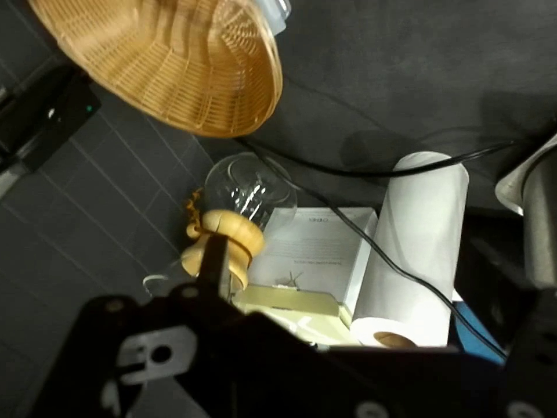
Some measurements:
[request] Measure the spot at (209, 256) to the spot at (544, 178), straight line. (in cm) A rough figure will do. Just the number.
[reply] 39
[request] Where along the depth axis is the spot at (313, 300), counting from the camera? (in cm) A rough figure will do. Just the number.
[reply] 52
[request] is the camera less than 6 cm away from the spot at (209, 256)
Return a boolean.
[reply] False
